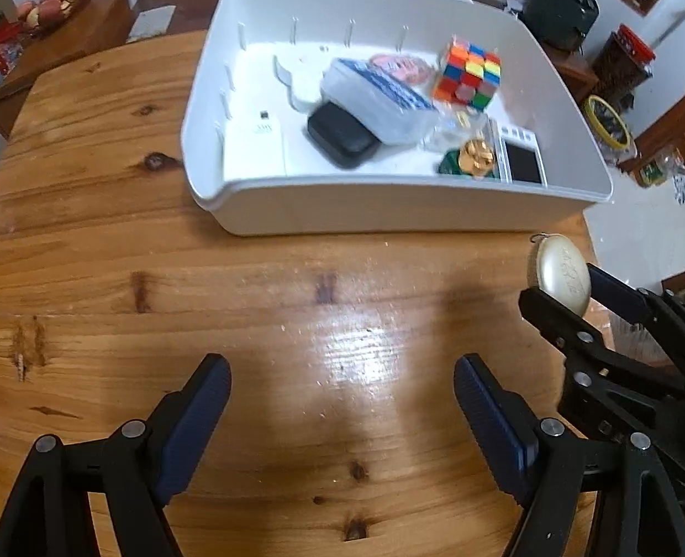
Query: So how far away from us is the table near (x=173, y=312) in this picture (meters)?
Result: 0.212 meters
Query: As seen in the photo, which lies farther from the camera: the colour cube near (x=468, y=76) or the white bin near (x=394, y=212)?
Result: the colour cube
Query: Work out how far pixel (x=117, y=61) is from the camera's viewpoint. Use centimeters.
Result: 26.3 centimeters
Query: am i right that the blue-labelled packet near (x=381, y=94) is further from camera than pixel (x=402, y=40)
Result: no
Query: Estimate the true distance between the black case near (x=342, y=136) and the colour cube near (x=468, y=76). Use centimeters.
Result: 13.7 centimeters
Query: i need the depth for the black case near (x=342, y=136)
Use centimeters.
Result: 23.9 centimeters
